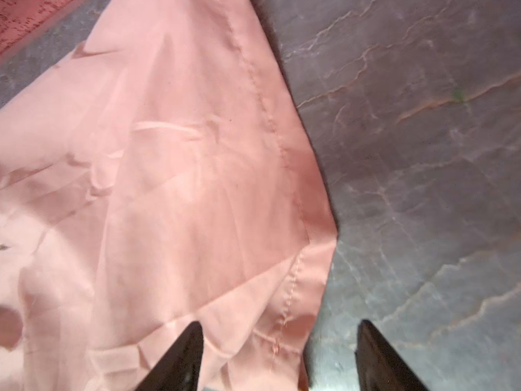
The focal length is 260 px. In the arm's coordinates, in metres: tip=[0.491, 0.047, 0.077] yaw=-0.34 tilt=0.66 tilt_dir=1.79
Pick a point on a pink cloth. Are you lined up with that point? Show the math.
Pink cloth: at (127, 211)
Where the gripper would land, going straight down: (312, 292)
Error right in the image ≈ -0.115 m
Error up in the image ≈ 0.046 m
Image right, in the arm's axes = (cos(yaw), sin(yaw)) = (cos(-0.34), sin(-0.34)) = (0.943, -0.333)
Image up, in the arm's axes = (-sin(yaw), cos(yaw)) = (0.333, 0.943)
Move = error right × image right + error up × image up = -0.115 × (0.943, -0.333) + 0.046 × (0.333, 0.943) = (-0.093, 0.082) m
New position = tip + move = (0.491, 0.047) + (-0.093, 0.082) = (0.398, 0.129) m
Length of the move = √((-0.093)² + 0.082²) = 0.124 m
Lined up (within 0.02 m)? 0.124 ≥ 0.02, so no
